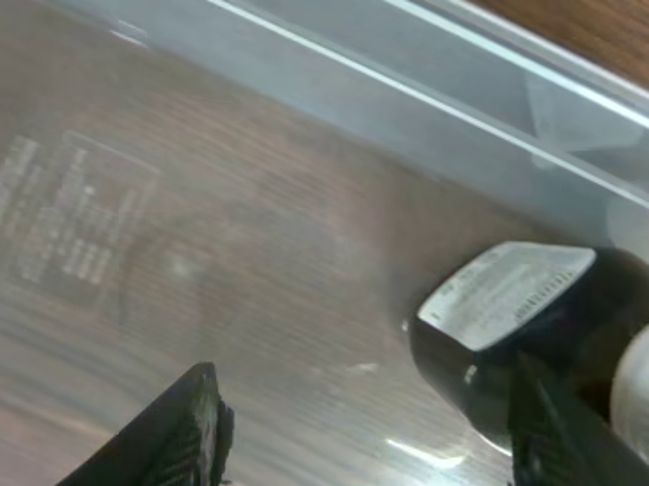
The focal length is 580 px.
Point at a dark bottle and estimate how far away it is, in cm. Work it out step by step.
Position in the image: (548, 302)
Opposite edges: (465, 412), (625, 252)
Size in the image = √((625 − 465)² + (412 − 252)²) = 226 px
Real size ≈ 5.0 cm
Depth = focal length × real size / size in the image = 580 × 5.0 / 226 = 12.8 cm
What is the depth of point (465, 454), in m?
0.183
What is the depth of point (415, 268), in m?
0.183
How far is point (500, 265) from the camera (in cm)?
15.6
